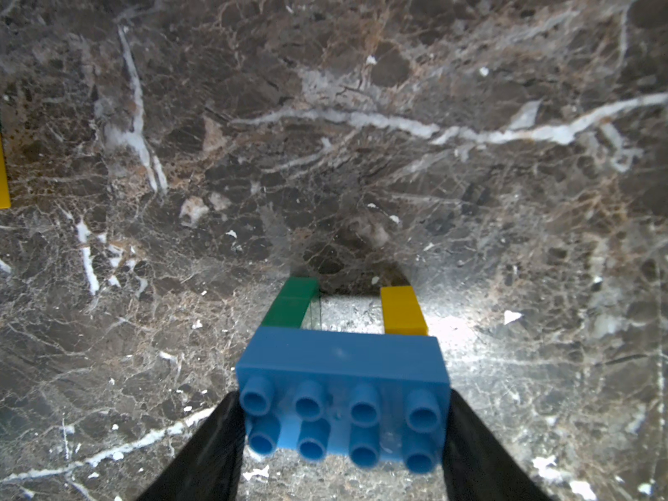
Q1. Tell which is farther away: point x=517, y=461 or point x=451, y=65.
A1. Point x=517, y=461

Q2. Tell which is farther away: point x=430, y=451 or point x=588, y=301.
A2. Point x=588, y=301

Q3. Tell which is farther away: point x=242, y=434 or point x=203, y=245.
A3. Point x=203, y=245

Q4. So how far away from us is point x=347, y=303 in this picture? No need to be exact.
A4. 14 centimetres

